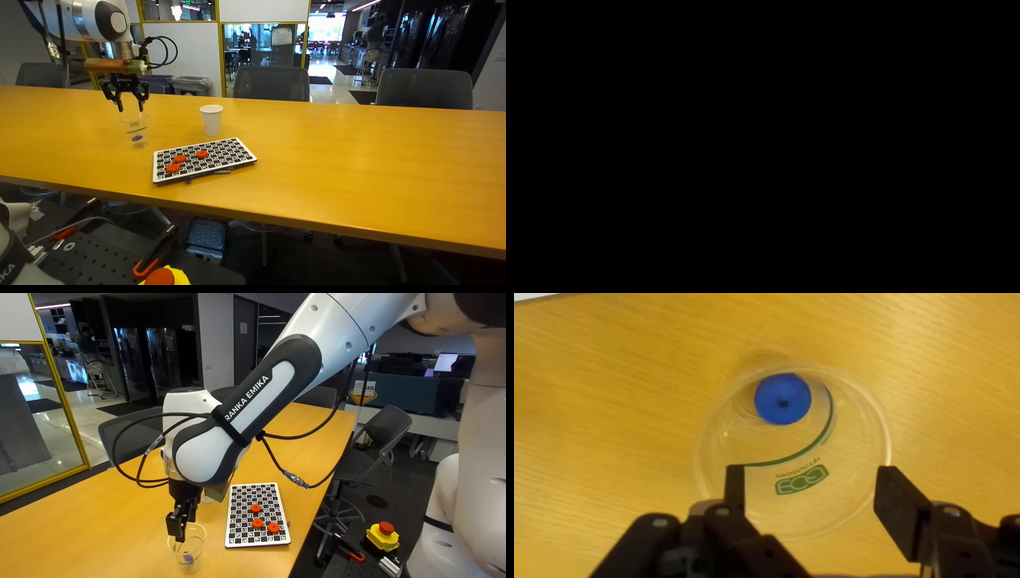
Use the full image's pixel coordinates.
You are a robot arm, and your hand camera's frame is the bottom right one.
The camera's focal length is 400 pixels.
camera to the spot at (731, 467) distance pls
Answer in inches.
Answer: 6.2
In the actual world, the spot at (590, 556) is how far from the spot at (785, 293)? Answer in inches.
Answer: 10.3
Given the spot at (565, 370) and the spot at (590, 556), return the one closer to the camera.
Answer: spot at (565, 370)
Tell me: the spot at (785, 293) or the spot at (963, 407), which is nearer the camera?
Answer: spot at (785, 293)
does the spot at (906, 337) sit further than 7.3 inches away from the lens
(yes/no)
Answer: yes
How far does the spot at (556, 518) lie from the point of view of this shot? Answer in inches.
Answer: 12.1
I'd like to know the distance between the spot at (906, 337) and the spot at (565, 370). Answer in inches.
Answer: 9.3
